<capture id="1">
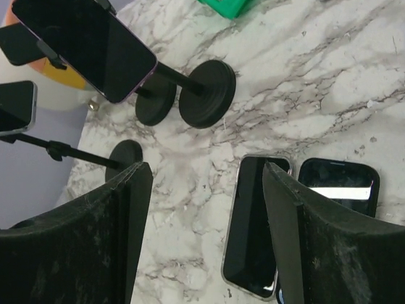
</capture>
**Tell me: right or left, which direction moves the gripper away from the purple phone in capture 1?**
right

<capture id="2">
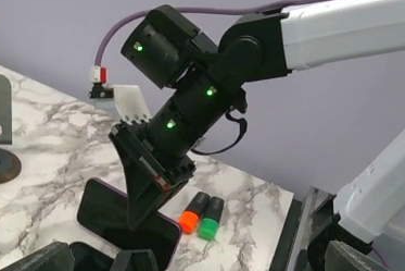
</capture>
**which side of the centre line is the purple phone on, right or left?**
left

